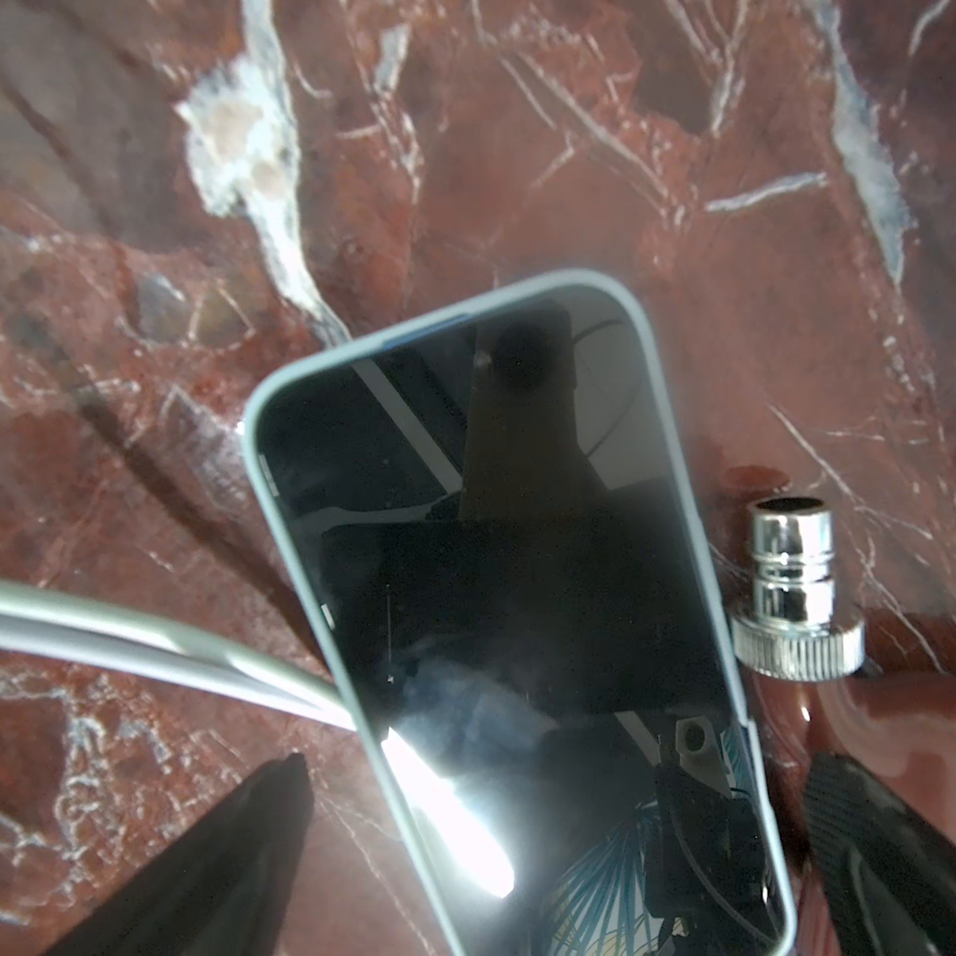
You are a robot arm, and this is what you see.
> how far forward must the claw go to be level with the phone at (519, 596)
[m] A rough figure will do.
approximately 0.02m
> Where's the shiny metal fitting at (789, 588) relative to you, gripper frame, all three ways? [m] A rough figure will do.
right 0.04m, up 0.03m, forward 0.02m
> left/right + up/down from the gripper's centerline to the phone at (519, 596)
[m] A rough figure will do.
left 0.01m, up 0.02m
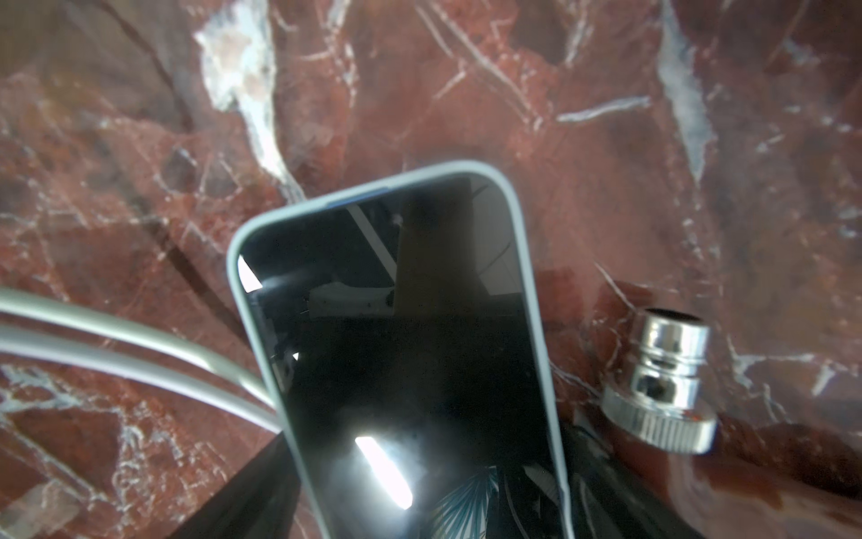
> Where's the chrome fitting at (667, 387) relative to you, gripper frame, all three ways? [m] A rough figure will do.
right 0.06m, up 0.03m, back 0.01m
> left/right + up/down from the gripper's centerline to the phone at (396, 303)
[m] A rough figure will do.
left 0.01m, up 0.04m
